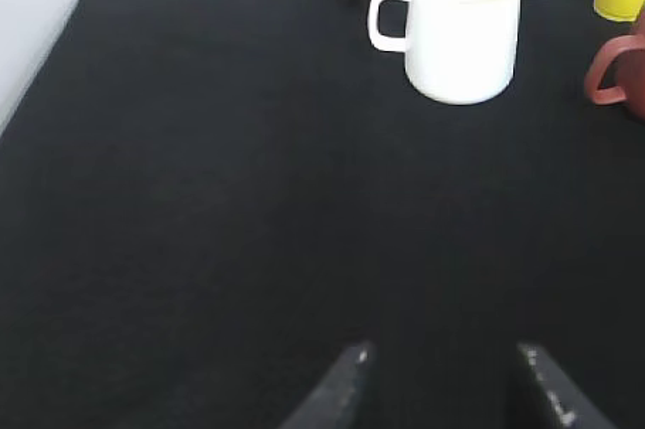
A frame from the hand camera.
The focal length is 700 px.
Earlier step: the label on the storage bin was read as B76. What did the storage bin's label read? B76
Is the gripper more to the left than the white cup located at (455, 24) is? yes
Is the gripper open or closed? It is open.
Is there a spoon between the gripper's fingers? No, there isn't.
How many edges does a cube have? Twelve edges
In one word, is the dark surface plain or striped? Plain
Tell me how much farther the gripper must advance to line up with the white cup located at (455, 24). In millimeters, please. Roughly 403 mm ahead of the tips.
